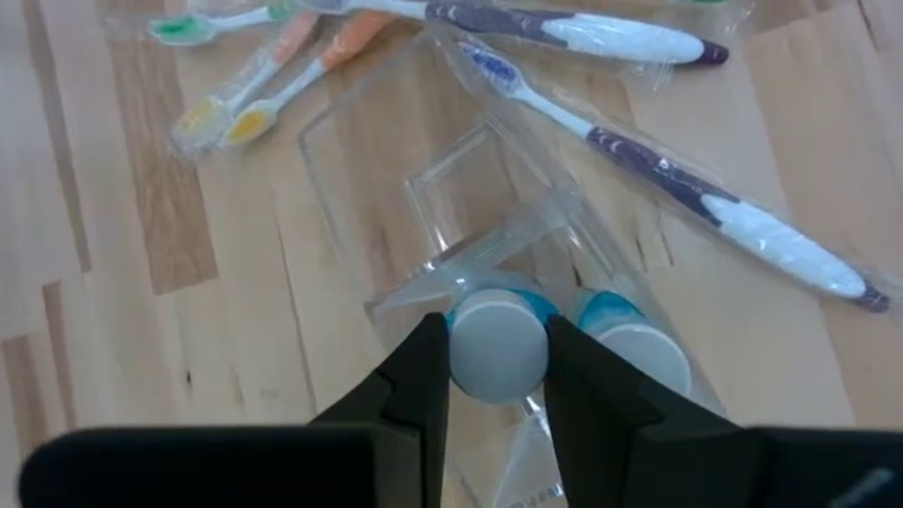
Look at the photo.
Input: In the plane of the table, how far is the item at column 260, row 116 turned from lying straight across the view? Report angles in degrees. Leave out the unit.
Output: 33
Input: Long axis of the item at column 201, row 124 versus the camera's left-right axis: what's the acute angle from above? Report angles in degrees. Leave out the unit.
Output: 28
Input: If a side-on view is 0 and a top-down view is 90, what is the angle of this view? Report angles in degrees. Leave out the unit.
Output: 73
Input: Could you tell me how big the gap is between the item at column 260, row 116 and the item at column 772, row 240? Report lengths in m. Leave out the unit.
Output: 0.036
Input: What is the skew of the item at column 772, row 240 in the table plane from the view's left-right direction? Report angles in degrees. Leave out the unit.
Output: 35
